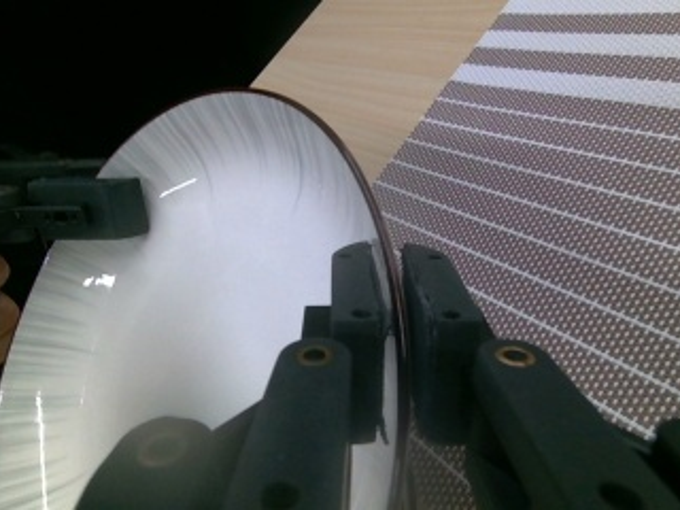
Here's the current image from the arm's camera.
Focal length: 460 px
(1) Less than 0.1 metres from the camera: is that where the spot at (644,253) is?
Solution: no
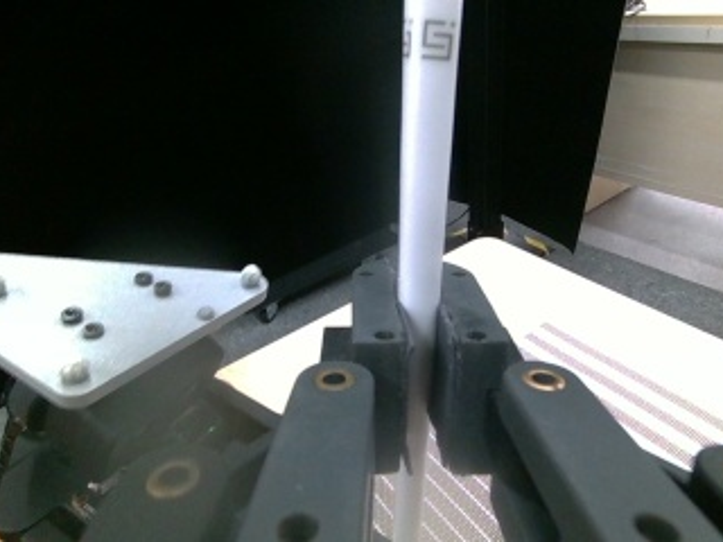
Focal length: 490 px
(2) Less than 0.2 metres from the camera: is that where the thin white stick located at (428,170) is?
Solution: yes
